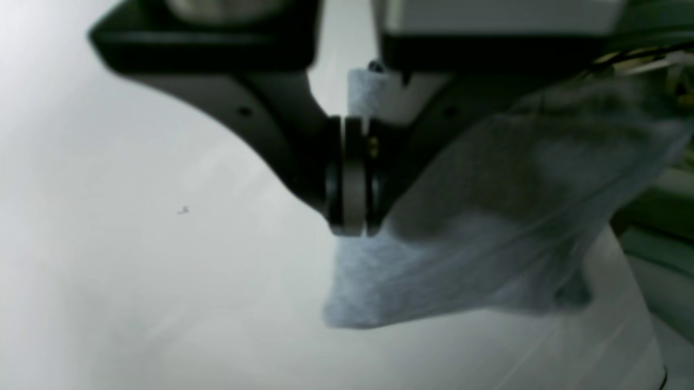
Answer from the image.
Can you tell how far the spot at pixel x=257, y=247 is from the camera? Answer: 0.207 m
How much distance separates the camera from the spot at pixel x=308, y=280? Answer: 0.225 m
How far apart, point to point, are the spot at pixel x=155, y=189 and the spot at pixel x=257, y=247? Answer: 0.073 m
